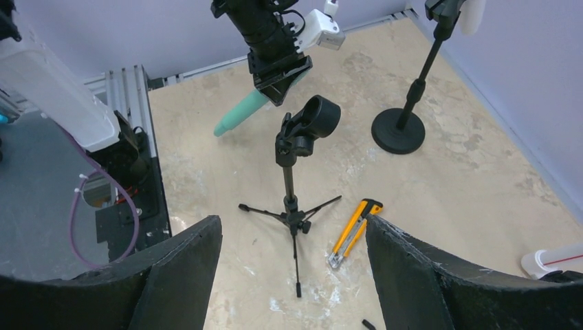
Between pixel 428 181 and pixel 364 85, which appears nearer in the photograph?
pixel 428 181

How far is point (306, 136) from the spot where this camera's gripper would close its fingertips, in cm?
10.6

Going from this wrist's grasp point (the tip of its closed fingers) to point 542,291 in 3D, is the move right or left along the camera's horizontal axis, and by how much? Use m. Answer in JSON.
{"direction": "right", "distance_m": 0.038}

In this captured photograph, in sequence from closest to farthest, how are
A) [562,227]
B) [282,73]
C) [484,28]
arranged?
1. [282,73]
2. [562,227]
3. [484,28]

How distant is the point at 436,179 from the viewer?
57.9 cm

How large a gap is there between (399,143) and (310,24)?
29.4cm

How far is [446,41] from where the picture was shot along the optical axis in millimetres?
741

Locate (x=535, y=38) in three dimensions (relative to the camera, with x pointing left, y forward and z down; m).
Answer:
(-0.435, 0.539, -0.238)

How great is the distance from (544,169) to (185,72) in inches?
33.29

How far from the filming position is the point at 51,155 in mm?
627

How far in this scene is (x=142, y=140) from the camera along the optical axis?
634 millimetres

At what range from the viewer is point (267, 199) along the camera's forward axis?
0.573 meters

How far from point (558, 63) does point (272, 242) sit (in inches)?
23.26

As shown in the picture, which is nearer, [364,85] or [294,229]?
[294,229]

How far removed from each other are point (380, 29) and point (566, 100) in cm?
43.6

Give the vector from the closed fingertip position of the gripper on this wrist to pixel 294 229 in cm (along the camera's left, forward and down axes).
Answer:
(0.2, 33.2, 7.0)

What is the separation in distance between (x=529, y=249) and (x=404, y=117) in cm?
31.8

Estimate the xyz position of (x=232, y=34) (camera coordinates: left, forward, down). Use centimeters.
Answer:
(16.3, 74.4, -33.8)

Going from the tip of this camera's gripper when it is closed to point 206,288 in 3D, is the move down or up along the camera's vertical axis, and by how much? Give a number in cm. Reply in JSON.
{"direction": "down", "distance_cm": 2.3}

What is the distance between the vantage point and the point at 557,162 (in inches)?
22.50

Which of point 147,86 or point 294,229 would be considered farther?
point 147,86

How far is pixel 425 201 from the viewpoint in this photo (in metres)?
0.561

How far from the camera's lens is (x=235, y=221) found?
1.823 feet

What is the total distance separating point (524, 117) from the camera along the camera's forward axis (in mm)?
609

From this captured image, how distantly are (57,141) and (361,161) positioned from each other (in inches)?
25.78

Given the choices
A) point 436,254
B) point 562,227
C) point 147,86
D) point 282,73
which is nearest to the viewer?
point 436,254

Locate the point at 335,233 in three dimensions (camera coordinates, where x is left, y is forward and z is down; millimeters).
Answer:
(-69, 540, 116)
